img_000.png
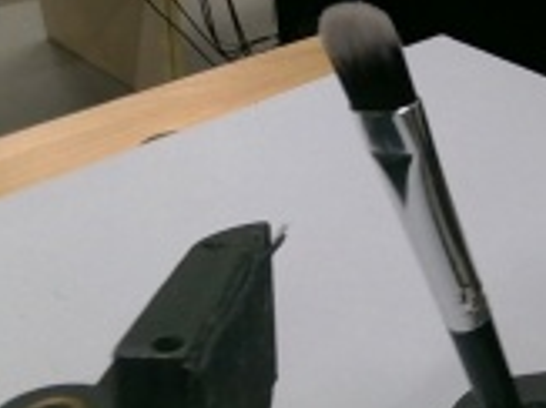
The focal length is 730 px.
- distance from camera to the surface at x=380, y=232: 37.4cm
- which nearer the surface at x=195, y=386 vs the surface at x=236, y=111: The surface at x=195, y=386
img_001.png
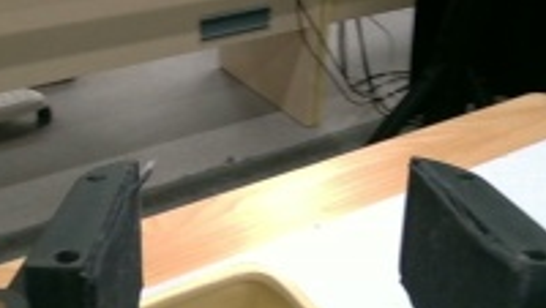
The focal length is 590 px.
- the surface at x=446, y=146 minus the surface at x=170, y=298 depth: 36.8cm
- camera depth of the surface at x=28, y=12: 126.0cm
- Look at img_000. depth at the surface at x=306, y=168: 42.5cm
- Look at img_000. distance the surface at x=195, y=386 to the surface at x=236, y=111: 42.1cm
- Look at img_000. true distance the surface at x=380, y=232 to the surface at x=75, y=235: 15.1cm
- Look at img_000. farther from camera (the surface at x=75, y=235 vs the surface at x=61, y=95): The surface at x=61, y=95
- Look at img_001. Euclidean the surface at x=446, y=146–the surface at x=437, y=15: 103.4cm
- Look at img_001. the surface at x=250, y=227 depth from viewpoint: 46.8cm
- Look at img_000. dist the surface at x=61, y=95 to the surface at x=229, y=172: 151.2cm
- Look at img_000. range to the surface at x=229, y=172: 42.3cm
